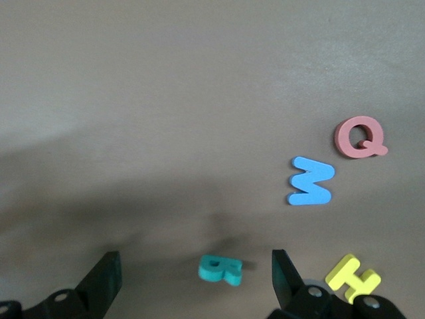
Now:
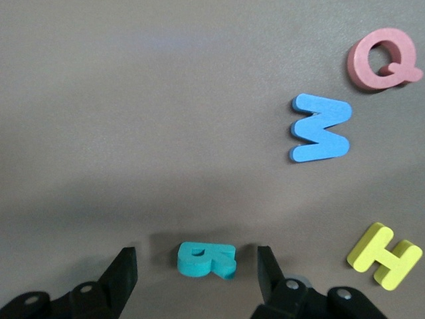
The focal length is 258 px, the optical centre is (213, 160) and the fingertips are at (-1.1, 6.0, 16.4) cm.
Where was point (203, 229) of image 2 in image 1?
[219, 246]
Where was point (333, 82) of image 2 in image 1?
[322, 149]
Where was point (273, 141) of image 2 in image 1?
[275, 187]
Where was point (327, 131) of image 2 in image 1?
[315, 185]
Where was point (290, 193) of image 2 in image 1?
[285, 226]
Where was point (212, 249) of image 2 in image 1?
[225, 262]
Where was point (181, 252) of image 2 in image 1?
[202, 262]
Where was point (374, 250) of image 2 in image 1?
[345, 274]
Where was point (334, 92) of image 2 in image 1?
[322, 157]
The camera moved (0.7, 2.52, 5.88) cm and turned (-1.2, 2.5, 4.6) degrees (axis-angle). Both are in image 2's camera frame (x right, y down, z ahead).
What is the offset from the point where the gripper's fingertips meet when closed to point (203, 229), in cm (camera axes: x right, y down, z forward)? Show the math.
Same point in image 1: (219, 246)
Lens distortion: small
Without the rotation = (219, 246) rotated by (1.2, -2.5, -4.6) degrees = (214, 240)
Disparity in x = 214 − 203 = 11 px
Pixels from centre = 214 − 213 = 1 px
Depth = (focal length × move right − pixels from centre × move ahead) / disparity = (258 × 0.7 − 1 × 5.88) / 11 = (180.6 − 5.88) / 11 = 174.72 / 11 = 15.9 cm
Right of the camera = (x − centre x) × depth / focal length = (203 − 213) × 15.9 / 258 = -0.6 cm
Down from the camera = (y − centre y) × depth / focal length = (229 − 160) × 15.9 / 258 = 4.3 cm
Offset = (right, down, depth) − fingertips = (-0.6, 4.3, 15.9) − (-1.1, 6.0, 16.4) = (0.5, -1.7, -0.5) cm
Between the fingers? maybe
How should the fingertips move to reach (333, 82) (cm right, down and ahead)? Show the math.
Same point in image 1: (322, 149)
Lens distortion: small
Without the rotation = (322, 149) rotated by (1.2, -2.5, -4.6) degrees = (308, 136)
Disparity in y = 136 − 82 = 54 px
Pixels from centre = 136 − 160 = -24 px
Depth = (focal length × move down − pixels from centre × move ahead) / disparity = (258 × 2.52 − (-24) × 5.88) / 54 = (650.16 − (-141.12)) / 54 = 791.28 / 54 = 14.7 cm
Right of the camera = (x − centre x) × depth / focal length = (333 − 213) × 14.7 / 258 = 6.8 cm
Down from the camera = (y − centre y) × depth / focal length = (82 − 160) × 14.7 / 258 = -4.4 cm
Offset = (right, down, depth) − fingertips = (6.8, -4.4, 14.7) − (-1.1, 6.0, 16.4) = (7.9, -10.4, -1.7) cm
Between the fingers? no
